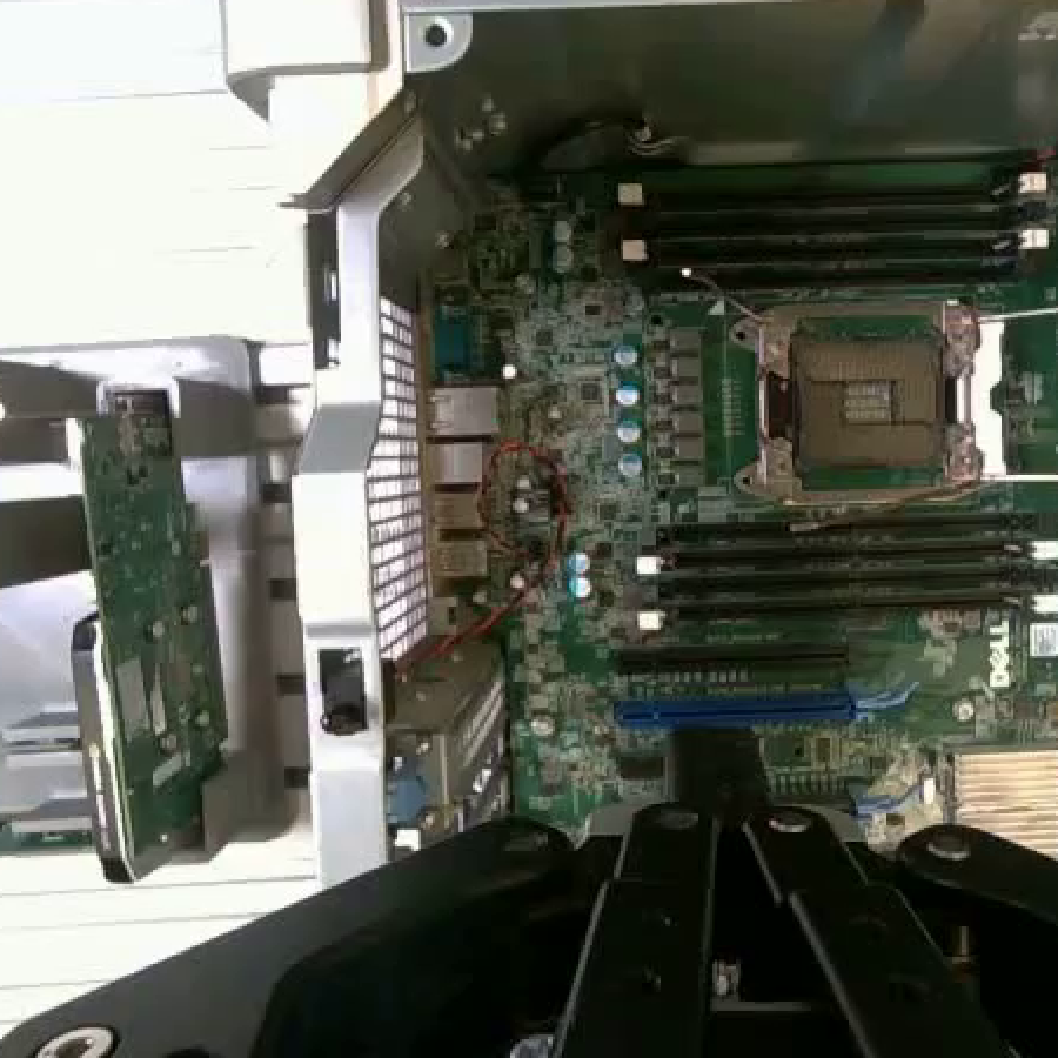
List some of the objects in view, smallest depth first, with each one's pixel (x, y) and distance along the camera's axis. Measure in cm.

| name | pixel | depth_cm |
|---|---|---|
| green circuit board card | [151, 704] | 32.2 |
| black RAM slot | [809, 203] | 35.4 |
| black RAM slot | [828, 219] | 35.5 |
| black RAM slot | [866, 250] | 35.5 |
| black RAM slot | [762, 280] | 35.5 |
| blue expansion slot | [819, 706] | 35.7 |
| black RAM slot | [908, 520] | 35.8 |
| black RAM slot | [908, 574] | 35.8 |
| black RAM slot | [814, 546] | 35.8 |
| black RAM slot | [826, 603] | 35.9 |
| black RAM slot | [753, 654] | 35.9 |

